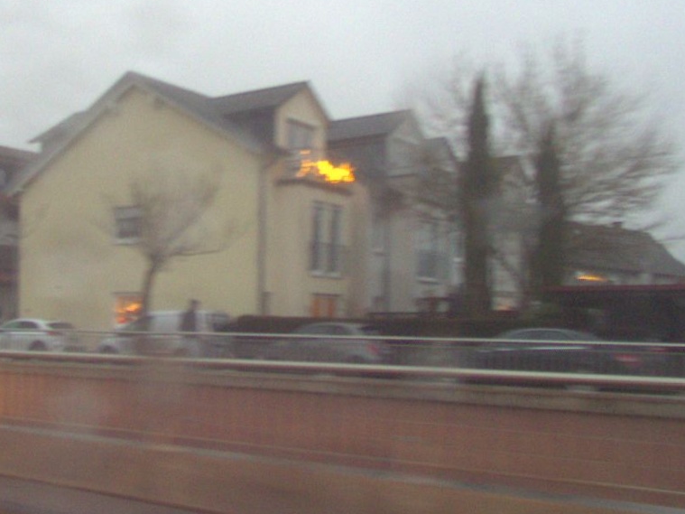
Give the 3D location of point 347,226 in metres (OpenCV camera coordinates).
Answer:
(0.09, -0.99, 30.66)

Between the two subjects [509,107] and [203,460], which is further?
[509,107]

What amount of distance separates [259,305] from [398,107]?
290 inches

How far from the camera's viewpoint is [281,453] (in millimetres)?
15498

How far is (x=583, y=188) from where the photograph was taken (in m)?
27.0

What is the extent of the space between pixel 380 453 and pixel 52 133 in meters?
22.6

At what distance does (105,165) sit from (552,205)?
46.6 feet

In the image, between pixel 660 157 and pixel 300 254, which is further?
pixel 300 254

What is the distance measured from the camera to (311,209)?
28.5m

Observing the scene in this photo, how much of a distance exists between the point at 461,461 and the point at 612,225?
568 inches

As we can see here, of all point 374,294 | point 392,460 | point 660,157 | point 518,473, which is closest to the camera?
point 518,473

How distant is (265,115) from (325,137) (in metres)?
3.12

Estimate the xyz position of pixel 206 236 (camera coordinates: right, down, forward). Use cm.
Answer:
(-426, -65, 2829)

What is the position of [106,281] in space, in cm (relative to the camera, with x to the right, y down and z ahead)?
(-799, 79, 2995)

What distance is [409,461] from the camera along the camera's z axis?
14.5 metres

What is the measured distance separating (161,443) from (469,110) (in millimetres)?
14486

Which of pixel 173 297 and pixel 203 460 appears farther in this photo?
pixel 173 297

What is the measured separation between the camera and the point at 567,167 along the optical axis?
1047 inches

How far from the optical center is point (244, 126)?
29.1 metres

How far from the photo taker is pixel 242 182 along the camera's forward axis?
27.9 meters

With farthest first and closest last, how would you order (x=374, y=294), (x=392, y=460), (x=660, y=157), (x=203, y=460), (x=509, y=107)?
(x=374, y=294)
(x=509, y=107)
(x=660, y=157)
(x=203, y=460)
(x=392, y=460)

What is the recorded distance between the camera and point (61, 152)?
31000mm

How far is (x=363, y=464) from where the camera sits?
1482 centimetres
